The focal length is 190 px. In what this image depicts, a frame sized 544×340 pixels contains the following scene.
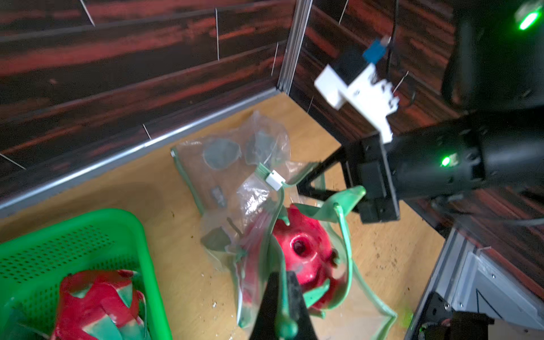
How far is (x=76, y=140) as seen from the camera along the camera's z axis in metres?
0.404

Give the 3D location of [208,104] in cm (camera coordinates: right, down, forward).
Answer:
(-21.6, -19.8, 59.8)

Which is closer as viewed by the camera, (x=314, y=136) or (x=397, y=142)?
(x=397, y=142)

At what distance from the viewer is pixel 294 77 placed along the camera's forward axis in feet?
2.388

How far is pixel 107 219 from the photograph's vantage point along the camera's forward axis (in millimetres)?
316

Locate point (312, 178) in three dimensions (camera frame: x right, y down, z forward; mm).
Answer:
(38, 8, 214)

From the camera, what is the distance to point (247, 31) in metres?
0.515

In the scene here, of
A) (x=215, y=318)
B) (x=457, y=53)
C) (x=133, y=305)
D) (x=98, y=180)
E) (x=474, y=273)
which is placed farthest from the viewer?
(x=474, y=273)

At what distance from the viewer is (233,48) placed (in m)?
0.520

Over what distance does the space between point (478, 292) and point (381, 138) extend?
0.630m

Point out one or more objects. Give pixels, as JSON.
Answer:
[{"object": "dragon fruit", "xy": [306, 259]}]

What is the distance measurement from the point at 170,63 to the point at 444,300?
0.822m

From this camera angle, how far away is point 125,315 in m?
0.272

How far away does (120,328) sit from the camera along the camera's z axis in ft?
0.862

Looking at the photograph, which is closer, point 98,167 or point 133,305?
point 133,305

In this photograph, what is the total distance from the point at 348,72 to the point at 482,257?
70.3 centimetres

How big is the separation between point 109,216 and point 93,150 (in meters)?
0.229

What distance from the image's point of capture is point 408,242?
522mm
